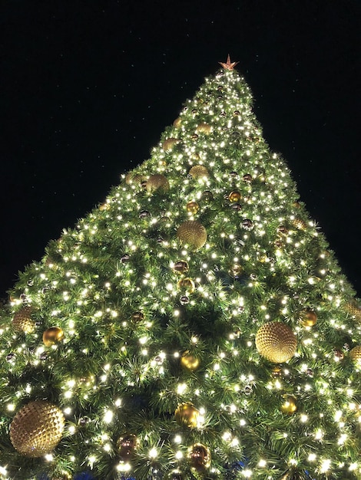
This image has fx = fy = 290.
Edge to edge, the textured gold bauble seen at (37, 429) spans forty centimetres.
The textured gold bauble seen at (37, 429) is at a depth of one hundred ninety-five centimetres.
